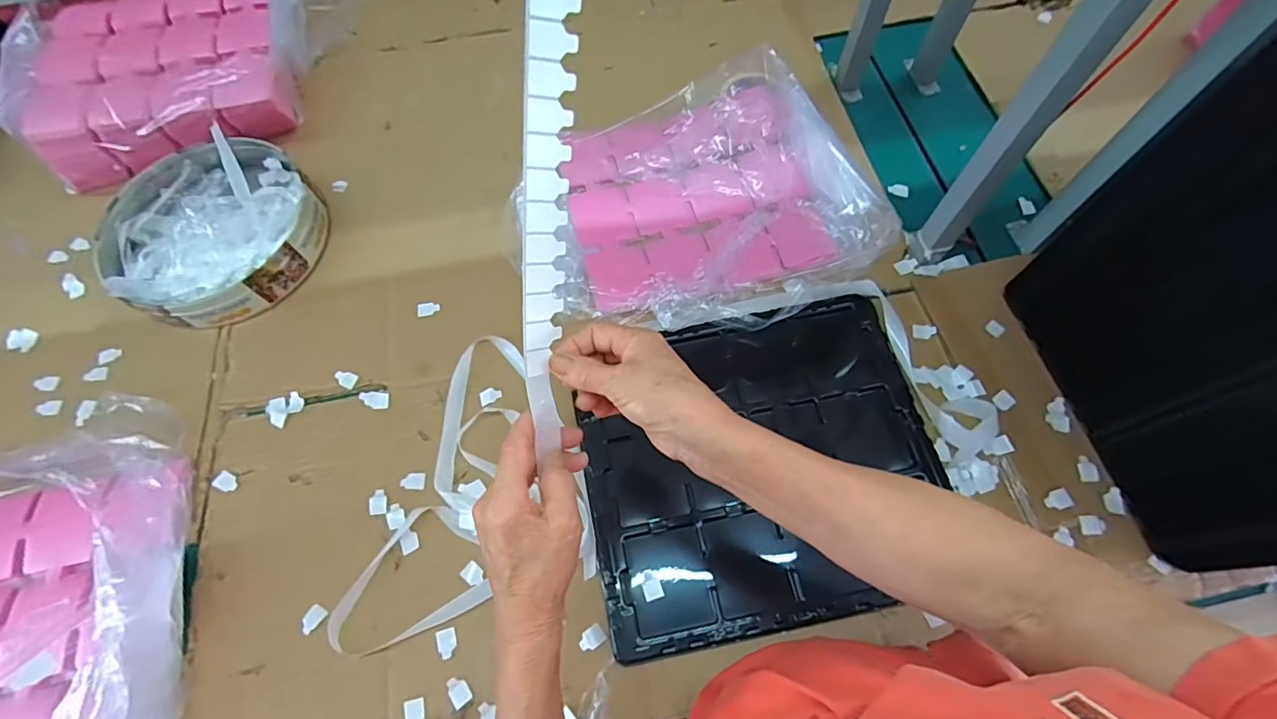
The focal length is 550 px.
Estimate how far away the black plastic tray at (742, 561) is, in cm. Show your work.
Edge pixels: (591, 527), (937, 451)
True span ≈ 37.8 cm
Span in the image = √((937 - 591)² + (527 - 451)²) = 354 px
Depth = focal length · true span / span in the image = 550 · 37.8 / 354 = 58.7 cm
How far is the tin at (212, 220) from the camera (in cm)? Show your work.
Edge pixels: (96, 233), (329, 233)
True span ≈ 30.8 cm
Span in the image = 329 - 96 = 233 px
Depth = focal length · true span / span in the image = 550 · 30.8 / 233 = 72.7 cm
